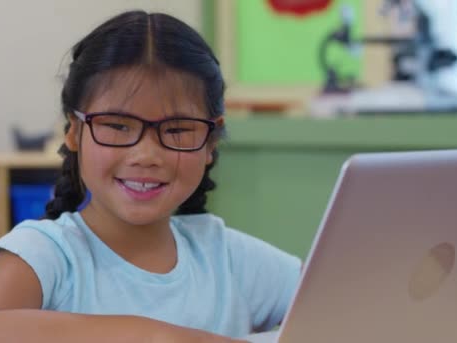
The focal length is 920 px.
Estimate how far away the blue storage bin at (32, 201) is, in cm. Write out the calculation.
Edges: (11, 195), (52, 195)
Actual size ≈ 13.2 cm
Size in the image = 52 - 11 = 41 px
Depth = focal length * actual size / size in the image = 920 * 13.2 / 41 = 296.2 cm
